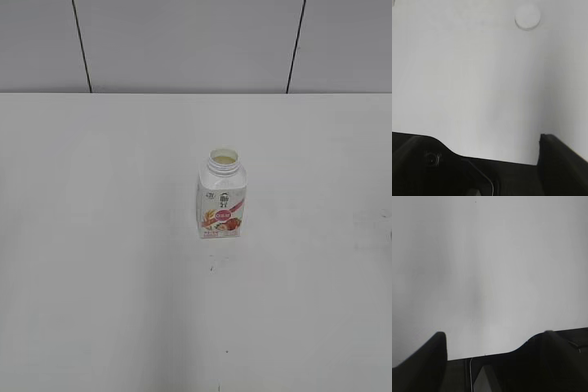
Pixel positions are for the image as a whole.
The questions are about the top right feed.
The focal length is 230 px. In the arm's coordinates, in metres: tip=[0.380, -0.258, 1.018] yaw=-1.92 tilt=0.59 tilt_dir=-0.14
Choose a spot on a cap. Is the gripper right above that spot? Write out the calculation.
Cap: at (527, 17)
Where the gripper would land: (500, 143)
Offset right in the image: about 0.047 m
Offset up in the image: about 0.198 m
Image right, in the arm's axes = (cos(yaw), sin(yaw)) = (cos(-1.92), sin(-1.92)) = (-0.342, -0.940)
Image up, in the arm's axes = (-sin(yaw), cos(yaw)) = (0.940, -0.342)
Move = offset right * image right + offset up * image up = 0.047 * (-0.342, -0.940) + 0.198 * (0.940, -0.342) = (0.170, -0.112) m
New position = tip + move = (0.380, -0.258) + (0.170, -0.112) = (0.550, -0.370) m
Length of the move = sqrt(0.170^2 + (-0.112)^2) = 0.204 m
Lined up (within 0.02 m)? 0.204 >= 0.02, so no
